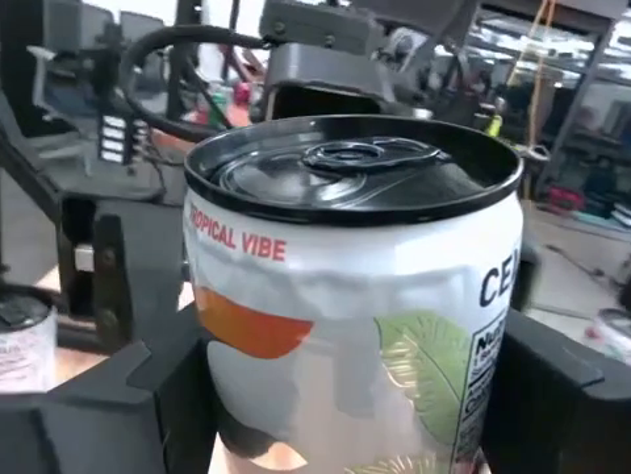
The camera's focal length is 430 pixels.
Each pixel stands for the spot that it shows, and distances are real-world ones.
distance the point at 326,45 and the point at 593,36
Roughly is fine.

15 feet

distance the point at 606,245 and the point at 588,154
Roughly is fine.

3 feet

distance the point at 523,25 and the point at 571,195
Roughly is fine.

6 feet

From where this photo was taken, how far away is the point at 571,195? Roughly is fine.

14 feet

